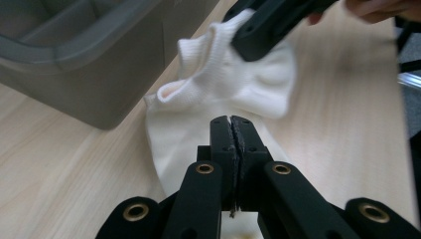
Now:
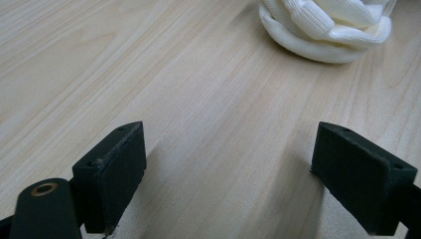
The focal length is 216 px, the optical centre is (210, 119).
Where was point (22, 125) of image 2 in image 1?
out of view
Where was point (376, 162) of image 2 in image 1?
on the gripper
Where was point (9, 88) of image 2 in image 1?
out of view
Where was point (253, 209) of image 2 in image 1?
out of view
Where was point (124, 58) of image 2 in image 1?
out of view
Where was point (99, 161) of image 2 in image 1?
on the gripper
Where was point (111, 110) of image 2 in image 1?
out of view
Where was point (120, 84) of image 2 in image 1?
out of view
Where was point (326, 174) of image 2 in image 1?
on the gripper
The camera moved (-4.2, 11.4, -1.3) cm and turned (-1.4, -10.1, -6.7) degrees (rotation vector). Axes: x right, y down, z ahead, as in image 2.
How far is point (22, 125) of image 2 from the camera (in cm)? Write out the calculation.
In image 1: out of view, so can't triangulate
Depth ≈ 11.5 cm
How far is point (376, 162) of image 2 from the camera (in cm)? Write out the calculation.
In image 1: it moves with the camera, so can't triangulate
Depth ≈ 5.8 cm
